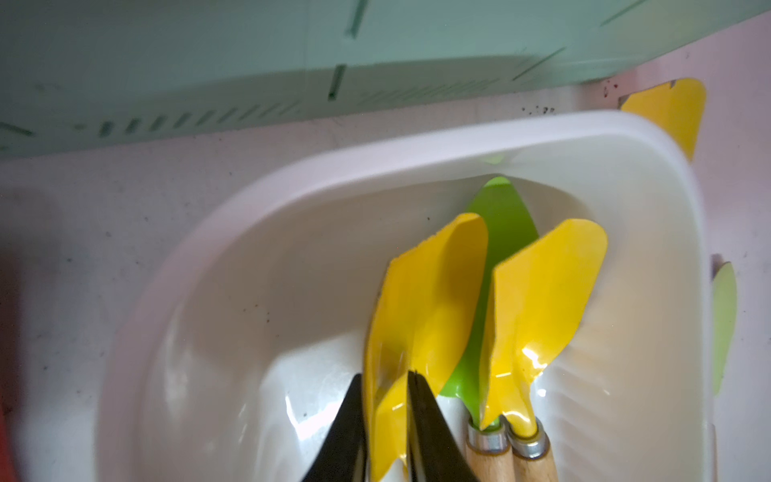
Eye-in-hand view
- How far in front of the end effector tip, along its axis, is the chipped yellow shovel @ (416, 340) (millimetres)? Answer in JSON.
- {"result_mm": 15}
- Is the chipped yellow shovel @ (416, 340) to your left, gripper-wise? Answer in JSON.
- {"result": false}
